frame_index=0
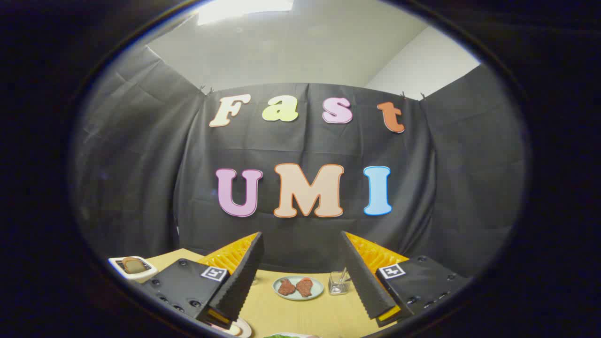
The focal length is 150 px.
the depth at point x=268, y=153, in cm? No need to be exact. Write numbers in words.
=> Eighty-five centimetres
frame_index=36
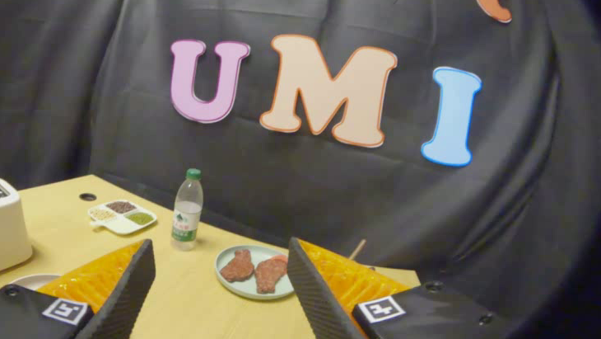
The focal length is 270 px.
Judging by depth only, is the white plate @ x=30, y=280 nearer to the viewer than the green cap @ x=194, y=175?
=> Yes
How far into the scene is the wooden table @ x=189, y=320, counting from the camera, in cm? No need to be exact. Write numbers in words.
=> Thirty-nine centimetres
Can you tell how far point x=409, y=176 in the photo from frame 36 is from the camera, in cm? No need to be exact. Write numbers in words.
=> Seventy-four centimetres
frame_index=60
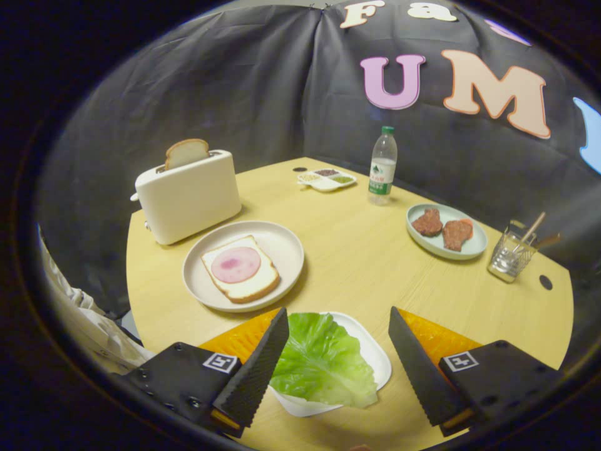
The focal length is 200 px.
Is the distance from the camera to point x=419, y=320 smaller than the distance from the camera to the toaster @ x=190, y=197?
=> Yes
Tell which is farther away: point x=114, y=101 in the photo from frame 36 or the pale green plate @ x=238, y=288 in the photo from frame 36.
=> Point x=114, y=101 in the photo from frame 36
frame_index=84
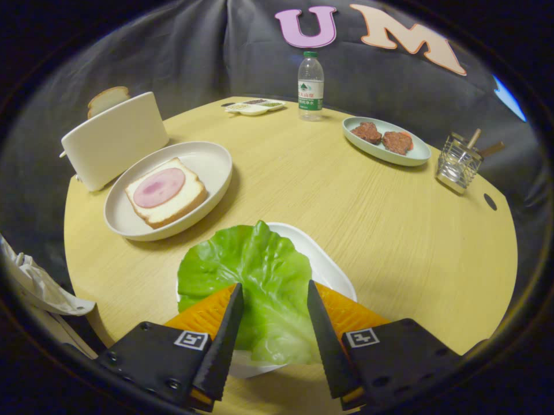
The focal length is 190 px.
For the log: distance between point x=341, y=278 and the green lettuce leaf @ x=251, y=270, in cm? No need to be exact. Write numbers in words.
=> Eight centimetres
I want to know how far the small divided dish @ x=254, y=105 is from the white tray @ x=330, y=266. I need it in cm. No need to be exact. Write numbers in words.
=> Fifty-seven centimetres
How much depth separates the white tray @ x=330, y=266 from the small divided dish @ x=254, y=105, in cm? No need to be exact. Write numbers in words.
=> Thirty-five centimetres
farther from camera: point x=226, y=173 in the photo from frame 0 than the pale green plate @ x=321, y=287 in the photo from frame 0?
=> Yes
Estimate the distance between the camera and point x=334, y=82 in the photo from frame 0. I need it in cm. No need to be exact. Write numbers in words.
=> Two hundred twelve centimetres
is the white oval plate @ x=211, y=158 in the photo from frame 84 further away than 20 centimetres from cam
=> Yes
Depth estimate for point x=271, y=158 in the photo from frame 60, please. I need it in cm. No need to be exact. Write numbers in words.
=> One hundred three centimetres
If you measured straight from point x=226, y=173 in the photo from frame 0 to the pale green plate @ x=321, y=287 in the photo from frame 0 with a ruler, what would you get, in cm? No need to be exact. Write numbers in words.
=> Eighty-five centimetres
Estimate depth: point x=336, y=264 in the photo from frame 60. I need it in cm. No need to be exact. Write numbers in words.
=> Thirty-five centimetres
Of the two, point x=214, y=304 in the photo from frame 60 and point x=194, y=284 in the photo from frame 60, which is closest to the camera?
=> Point x=214, y=304 in the photo from frame 60
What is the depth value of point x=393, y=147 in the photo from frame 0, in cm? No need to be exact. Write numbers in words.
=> Eighty-two centimetres
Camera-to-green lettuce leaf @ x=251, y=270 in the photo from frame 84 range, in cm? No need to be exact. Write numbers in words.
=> Fifteen centimetres
